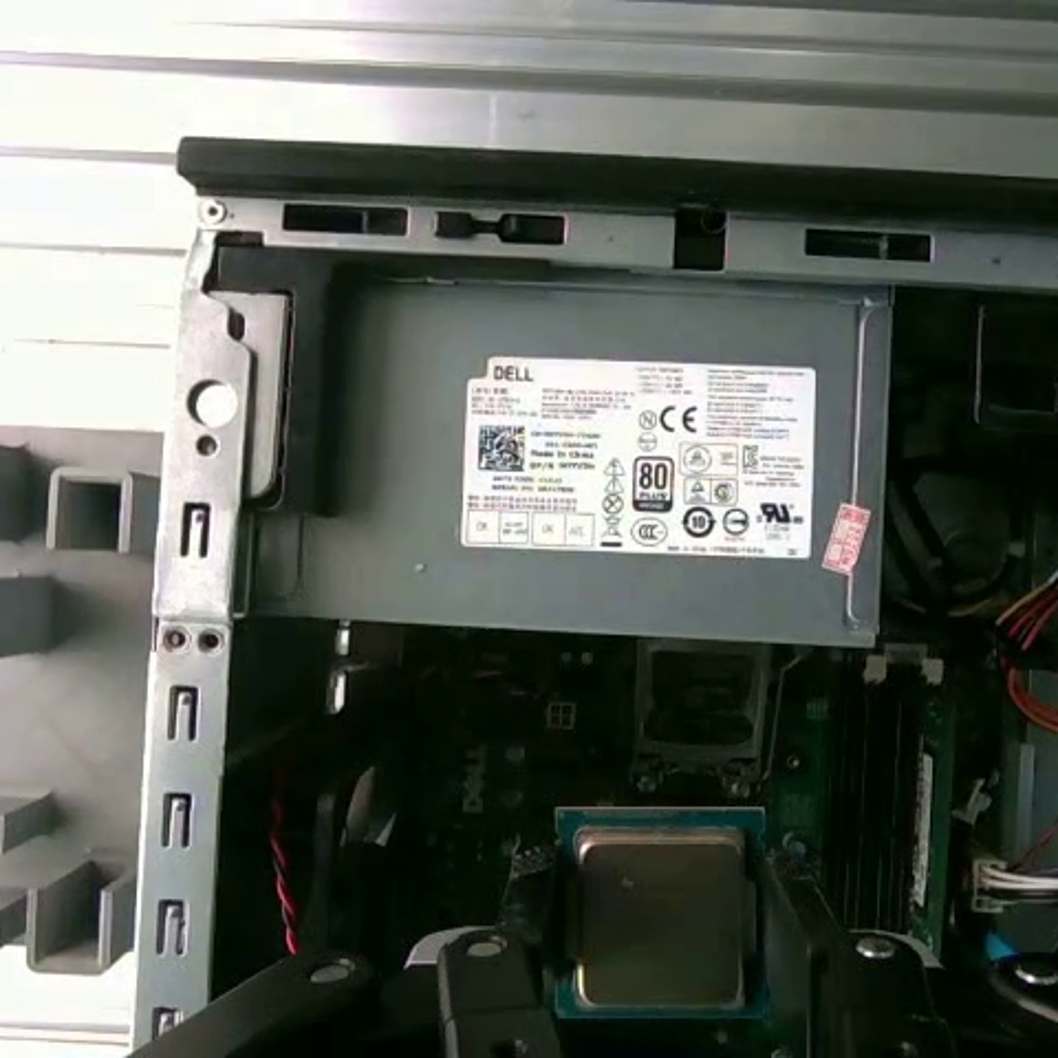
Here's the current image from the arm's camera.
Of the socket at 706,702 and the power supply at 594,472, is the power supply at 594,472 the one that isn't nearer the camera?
No.
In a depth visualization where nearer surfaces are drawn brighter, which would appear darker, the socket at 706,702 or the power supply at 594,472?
The socket.
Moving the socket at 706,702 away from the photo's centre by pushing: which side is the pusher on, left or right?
Left.
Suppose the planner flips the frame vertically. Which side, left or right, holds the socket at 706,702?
Right.
